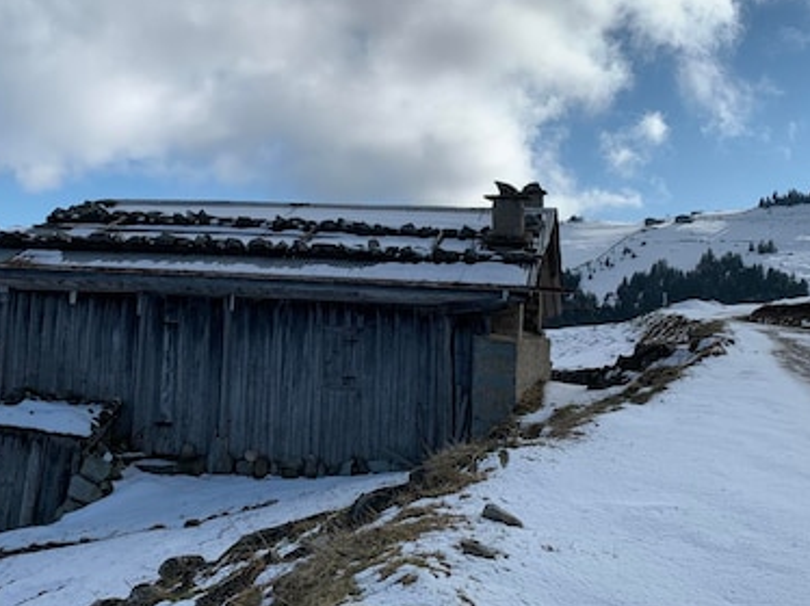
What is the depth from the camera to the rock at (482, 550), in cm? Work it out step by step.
Opposite edges: (458, 544), (500, 554)
Actual size across the view: about 27.4 cm
Apparent size = sqrt((500 - 458)^2 + (554 - 544)^2) = 43 px
Focal length: about 710 px
Distance from the camera = focal length * actual size / apparent size = 710 * 27.4 / 43 = 452.4 cm
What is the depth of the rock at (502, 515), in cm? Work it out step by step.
Opposite edges: (482, 508), (523, 526)
Actual size across the view: about 33.6 cm
Apparent size = sqrt((523 - 482)^2 + (526 - 508)^2) = 45 px
Distance from the camera = focal length * actual size / apparent size = 710 * 33.6 / 45 = 530.1 cm
